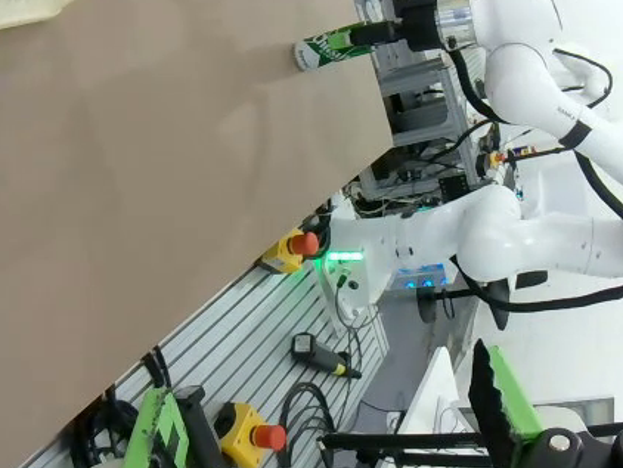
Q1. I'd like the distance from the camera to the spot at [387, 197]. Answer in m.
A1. 3.266m

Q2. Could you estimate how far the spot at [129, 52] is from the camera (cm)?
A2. 53.7cm

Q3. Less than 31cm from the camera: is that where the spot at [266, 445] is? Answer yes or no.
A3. No

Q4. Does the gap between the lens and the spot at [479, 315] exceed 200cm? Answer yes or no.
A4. Yes

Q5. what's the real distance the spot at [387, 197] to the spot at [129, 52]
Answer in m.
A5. 2.809m

